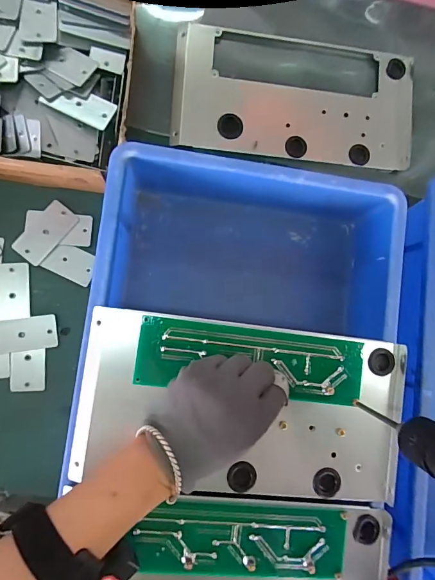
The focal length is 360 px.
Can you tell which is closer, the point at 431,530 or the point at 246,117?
the point at 431,530

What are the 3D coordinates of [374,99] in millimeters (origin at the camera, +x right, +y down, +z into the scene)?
(193, -235, 446)

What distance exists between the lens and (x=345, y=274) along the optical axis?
1.405ft

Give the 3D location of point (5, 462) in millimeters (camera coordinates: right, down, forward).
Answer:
(-220, 180, 376)

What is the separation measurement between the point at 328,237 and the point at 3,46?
0.39 metres

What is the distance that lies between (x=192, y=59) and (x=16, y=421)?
44.7cm

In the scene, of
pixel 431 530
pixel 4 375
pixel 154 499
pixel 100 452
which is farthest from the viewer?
pixel 4 375

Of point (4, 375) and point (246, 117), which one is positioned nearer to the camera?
point (4, 375)

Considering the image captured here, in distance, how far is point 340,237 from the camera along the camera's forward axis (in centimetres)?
43.5

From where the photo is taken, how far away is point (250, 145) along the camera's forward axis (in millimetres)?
420

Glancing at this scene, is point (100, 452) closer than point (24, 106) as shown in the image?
Yes

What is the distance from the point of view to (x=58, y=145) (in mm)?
367

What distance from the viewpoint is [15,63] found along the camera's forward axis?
0.35 metres

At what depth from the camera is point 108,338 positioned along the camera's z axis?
313 millimetres

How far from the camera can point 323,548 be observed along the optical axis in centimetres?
31.9

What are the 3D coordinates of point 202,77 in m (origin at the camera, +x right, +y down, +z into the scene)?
(-0.018, -0.247, 0.421)

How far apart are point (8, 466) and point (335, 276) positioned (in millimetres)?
413

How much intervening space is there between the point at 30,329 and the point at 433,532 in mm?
439

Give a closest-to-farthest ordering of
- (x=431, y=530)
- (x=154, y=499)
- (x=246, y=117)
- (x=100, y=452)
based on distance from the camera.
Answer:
(x=154, y=499) → (x=100, y=452) → (x=431, y=530) → (x=246, y=117)

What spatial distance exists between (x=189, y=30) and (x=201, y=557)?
0.54m

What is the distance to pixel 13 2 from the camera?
0.36 meters

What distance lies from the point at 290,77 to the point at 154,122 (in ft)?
0.59

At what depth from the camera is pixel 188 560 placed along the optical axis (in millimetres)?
302
